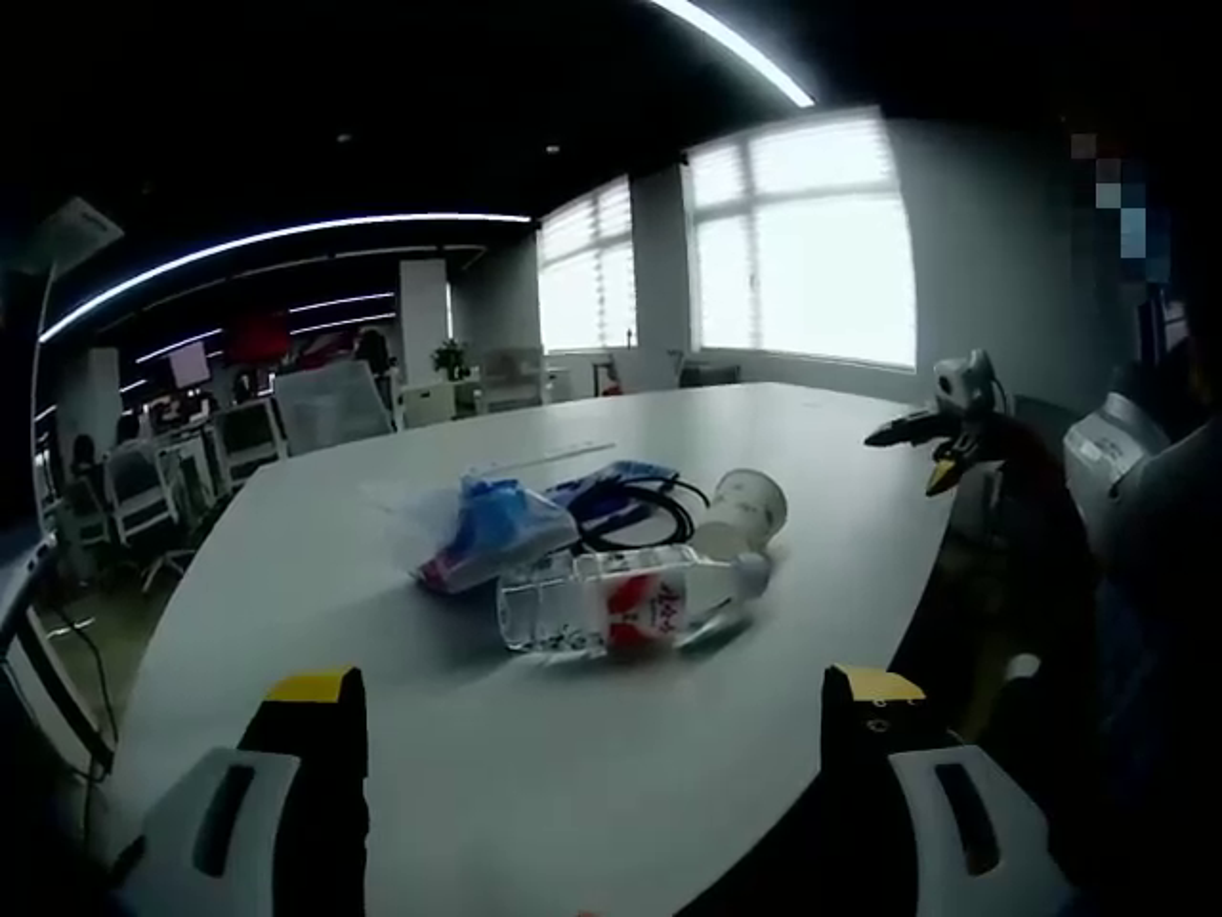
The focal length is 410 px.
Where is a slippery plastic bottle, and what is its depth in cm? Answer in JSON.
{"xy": [625, 600], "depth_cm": 22.6}
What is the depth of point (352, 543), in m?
0.394
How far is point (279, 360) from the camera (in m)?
2.484
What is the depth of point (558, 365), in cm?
453.0
